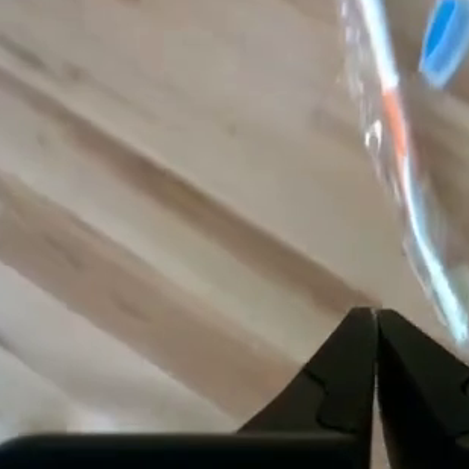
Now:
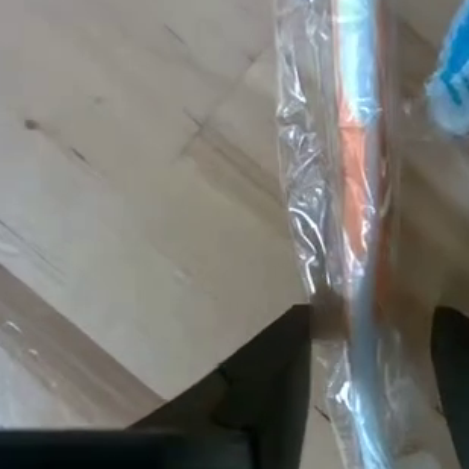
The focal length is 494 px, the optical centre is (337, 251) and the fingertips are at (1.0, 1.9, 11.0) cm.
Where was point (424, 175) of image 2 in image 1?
[431, 109]
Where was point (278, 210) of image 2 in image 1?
[362, 145]
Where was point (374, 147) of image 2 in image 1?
[403, 100]
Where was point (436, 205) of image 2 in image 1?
[441, 124]
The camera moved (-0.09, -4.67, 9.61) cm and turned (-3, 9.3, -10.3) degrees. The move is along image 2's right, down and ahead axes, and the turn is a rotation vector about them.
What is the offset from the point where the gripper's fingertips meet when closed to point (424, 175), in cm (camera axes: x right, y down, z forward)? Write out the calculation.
In image 1: (431, 109)
Lens distortion: small
Corrected for the turn = (431, 109) rotated by (3, -9.3, 10.3) degrees = (377, 96)
Parallax in y = 96 - 175 = -79 px
Pixels from centre = 96 - 251 = -155 px
Depth = (focal length * move down - pixels from centre * move ahead) / parallax = (494 * (-4.67) - (-155) * 9.61) / (-79) = (-2306.98 - (-1489.55)) / (-79) = -817.43 / (-79) = 10.3 cm
Right of the camera = (x - centre x) * depth / focal length = (424 - 337) * 10.3 / 494 = 1.8 cm
Down from the camera = (y - centre y) * depth / focal length = (175 - 251) * 10.3 / 494 = -1.6 cm
Offset = (right, down, depth) - fingertips = (1.8, -1.6, 10.3) - (1.0, 1.9, 11.0) = (0.8, -3.5, -0.7) cm
Would closing now pinch that exact spot? no
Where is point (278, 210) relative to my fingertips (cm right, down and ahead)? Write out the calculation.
In image 1: (362, 145)
Lens distortion: small
Corrected for the turn = (362, 145) rotated by (3, -9.3, 10.3) degrees = (303, 117)
Parallax in y = 117 - 210 = -93 px
Pixels from centre = 117 - 251 = -134 px
Depth = (focal length * move down - pixels from centre * move ahead) / parallax = (494 * (-4.67) - (-134) * 9.61) / (-93) = (-2306.98 - (-1287.74)) / (-93) = -1019.24 / (-93) = 11.0 cm
Right of the camera = (x - centre x) * depth / focal length = (278 - 337) * 11.0 / 494 = -1.3 cm
Down from the camera = (y - centre y) * depth / focal length = (210 - 251) * 11.0 / 494 = -0.9 cm
Offset = (right, down, depth) - fingertips = (-1.3, -0.9, 11.0) - (1.0, 1.9, 11.0) = (-2.3, -2.8, 0.0) cm
Would closing now pinch that exact spot? no
